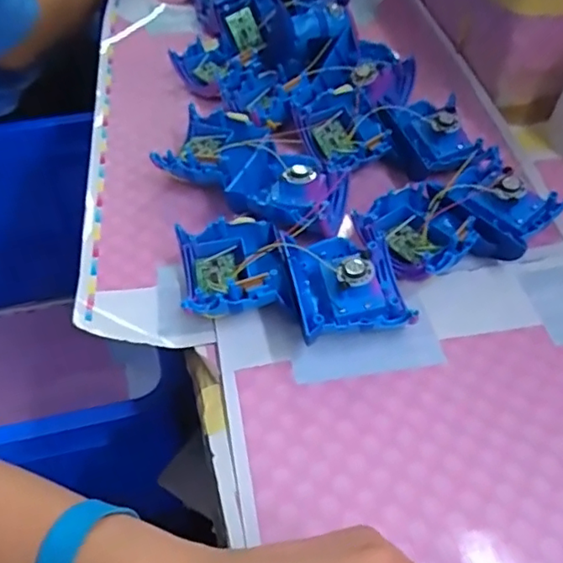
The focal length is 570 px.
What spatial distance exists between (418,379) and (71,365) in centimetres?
70.9

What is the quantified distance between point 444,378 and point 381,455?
7.7cm

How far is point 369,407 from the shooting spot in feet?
1.239

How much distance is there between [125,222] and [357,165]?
0.212 metres

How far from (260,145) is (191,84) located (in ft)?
0.555

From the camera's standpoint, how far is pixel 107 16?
71.9 cm

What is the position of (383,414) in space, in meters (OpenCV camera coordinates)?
(0.067, 0.088, 0.374)

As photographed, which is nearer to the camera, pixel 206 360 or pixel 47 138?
pixel 206 360

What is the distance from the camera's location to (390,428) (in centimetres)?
36.7

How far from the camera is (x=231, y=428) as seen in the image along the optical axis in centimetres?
36.4

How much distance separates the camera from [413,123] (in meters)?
0.545

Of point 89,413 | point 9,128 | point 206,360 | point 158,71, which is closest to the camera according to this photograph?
point 206,360

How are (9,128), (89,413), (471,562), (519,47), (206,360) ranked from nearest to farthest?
(471,562) < (206,360) < (89,413) < (519,47) < (9,128)

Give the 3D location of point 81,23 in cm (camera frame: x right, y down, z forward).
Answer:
(-28.6, -36.8, 81.3)

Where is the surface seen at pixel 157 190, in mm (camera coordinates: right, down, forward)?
(-113, -83, 520)

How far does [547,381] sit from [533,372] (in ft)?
0.035

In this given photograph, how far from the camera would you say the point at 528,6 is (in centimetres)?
51.7

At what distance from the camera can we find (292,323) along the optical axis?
415 mm

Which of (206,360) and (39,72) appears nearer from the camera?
(206,360)

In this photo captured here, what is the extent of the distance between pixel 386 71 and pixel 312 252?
9.81 inches

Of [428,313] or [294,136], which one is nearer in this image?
[428,313]

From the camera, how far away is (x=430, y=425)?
371 mm

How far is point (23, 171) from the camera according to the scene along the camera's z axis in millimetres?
815
